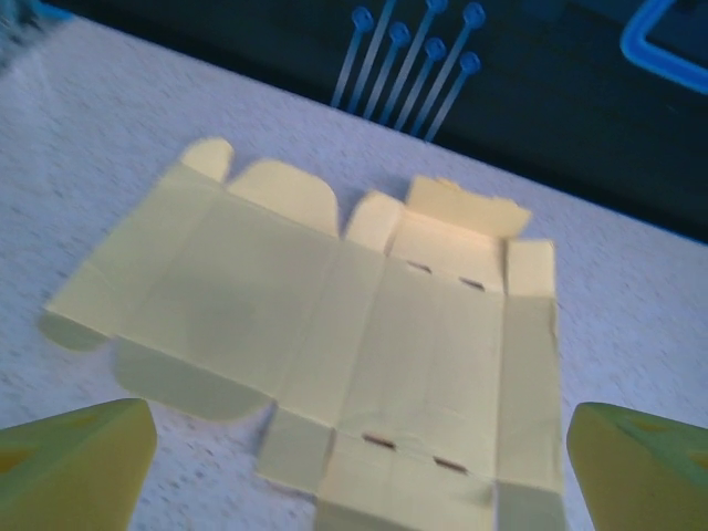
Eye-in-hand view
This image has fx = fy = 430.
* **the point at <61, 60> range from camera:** 0.362 m
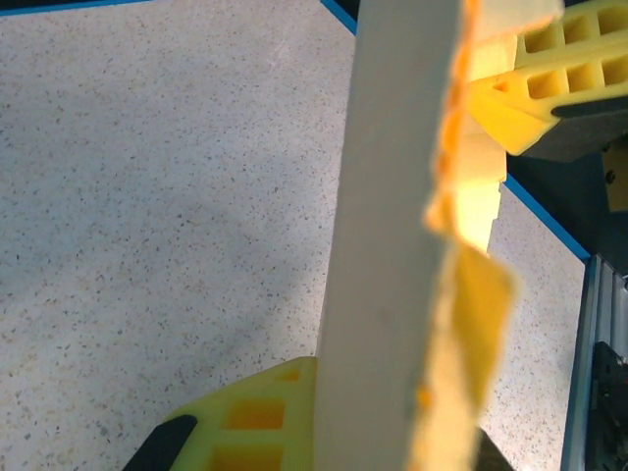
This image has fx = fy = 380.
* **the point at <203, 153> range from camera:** 0.383 m
